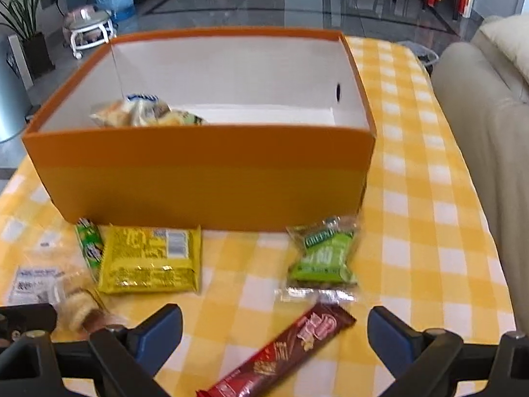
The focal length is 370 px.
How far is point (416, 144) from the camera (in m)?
0.420
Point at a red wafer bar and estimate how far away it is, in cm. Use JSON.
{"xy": [277, 364], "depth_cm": 23.7}
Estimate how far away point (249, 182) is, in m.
0.283
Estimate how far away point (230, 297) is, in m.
0.287
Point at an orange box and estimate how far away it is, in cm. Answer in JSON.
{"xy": [204, 170], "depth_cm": 27.3}
